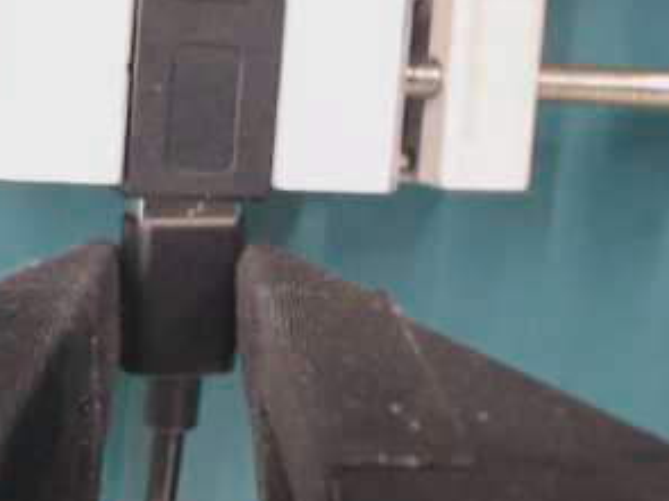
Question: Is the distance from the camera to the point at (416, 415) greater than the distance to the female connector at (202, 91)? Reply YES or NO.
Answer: NO

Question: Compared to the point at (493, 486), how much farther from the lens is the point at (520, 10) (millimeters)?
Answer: 75

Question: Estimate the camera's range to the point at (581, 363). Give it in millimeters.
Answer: 193

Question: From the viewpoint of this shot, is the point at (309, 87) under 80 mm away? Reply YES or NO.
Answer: NO

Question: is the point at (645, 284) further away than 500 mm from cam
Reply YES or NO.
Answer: NO

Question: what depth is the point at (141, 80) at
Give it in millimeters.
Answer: 160

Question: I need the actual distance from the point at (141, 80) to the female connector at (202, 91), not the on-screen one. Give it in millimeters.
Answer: 7

